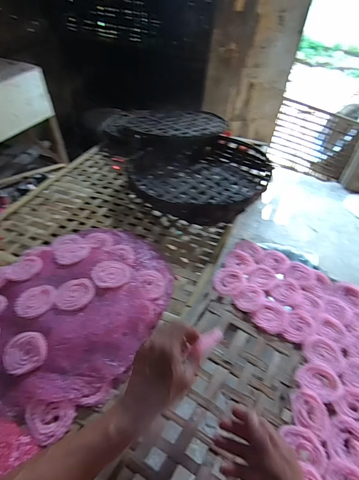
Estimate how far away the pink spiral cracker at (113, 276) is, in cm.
63.9
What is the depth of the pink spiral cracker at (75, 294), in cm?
59.0
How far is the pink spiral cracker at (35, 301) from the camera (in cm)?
58.7
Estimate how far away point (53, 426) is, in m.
0.452
